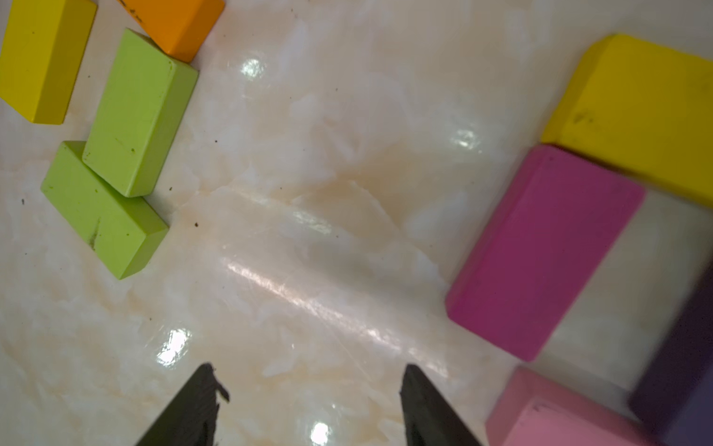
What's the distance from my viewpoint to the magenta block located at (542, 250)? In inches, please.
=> Close to 4.3 in.
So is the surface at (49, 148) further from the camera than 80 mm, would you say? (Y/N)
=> Y.
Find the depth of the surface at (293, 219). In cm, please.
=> Maybe 13.5 cm.
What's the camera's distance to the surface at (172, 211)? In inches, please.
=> It's about 5.6 in away.
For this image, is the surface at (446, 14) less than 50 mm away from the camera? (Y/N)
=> N.
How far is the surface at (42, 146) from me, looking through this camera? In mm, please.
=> I'd estimate 147 mm.
